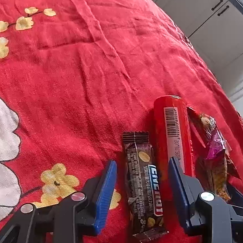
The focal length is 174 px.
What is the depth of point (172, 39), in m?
0.244
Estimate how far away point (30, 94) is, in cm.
10.4
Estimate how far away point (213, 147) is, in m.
0.154
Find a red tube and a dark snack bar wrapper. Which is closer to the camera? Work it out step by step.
Red tube: at (173, 129), depth: about 13.8 cm
Dark snack bar wrapper: at (145, 189), depth: about 11.6 cm
Depths: 11.6 < 13.8
Closer to the camera: dark snack bar wrapper
